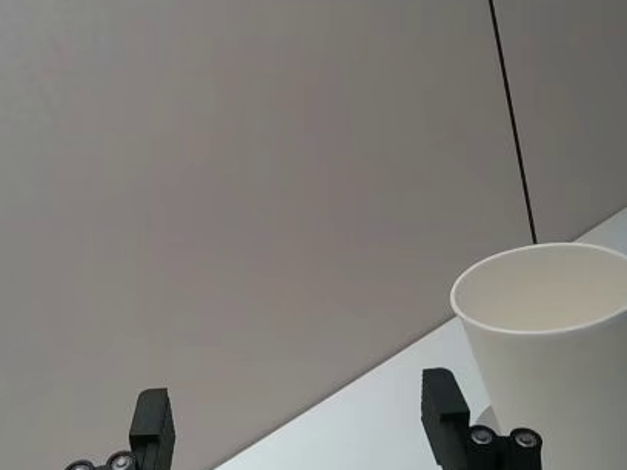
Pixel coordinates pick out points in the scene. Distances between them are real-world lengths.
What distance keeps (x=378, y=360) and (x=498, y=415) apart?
155 mm

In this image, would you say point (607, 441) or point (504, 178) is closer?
point (607, 441)

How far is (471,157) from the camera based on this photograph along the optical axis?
0.49 meters

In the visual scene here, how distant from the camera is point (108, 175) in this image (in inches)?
13.43

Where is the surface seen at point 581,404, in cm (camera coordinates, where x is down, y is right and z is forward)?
(7.7, 12.2, 28.9)

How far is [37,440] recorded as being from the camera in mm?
346

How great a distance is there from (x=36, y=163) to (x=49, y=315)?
0.285 feet

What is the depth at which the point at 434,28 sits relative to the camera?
445mm

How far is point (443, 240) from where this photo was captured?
485 mm

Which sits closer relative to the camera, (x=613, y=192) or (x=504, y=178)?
(x=504, y=178)

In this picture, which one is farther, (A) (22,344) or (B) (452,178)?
(B) (452,178)

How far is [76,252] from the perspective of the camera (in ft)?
1.11

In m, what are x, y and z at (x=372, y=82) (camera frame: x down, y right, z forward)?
(-0.108, 0.041, 0.424)

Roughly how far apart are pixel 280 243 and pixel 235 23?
0.476ft

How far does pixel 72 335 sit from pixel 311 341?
16.5 cm

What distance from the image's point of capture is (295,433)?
426 mm

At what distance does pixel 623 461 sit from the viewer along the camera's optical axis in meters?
0.31
